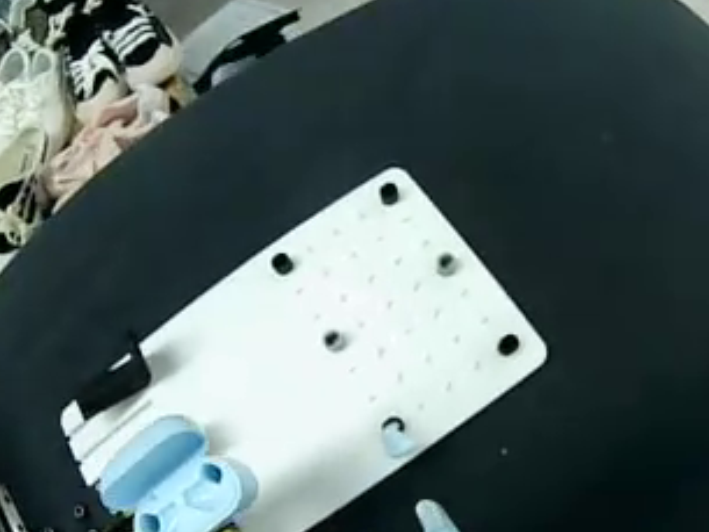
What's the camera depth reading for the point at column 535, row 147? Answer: ~0.327 m
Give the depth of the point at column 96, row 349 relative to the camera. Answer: ~0.322 m
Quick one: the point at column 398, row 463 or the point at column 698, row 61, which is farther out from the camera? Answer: The point at column 698, row 61
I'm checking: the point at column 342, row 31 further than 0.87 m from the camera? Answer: No
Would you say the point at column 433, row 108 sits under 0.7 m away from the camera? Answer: Yes
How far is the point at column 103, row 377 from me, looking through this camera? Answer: ~0.277 m
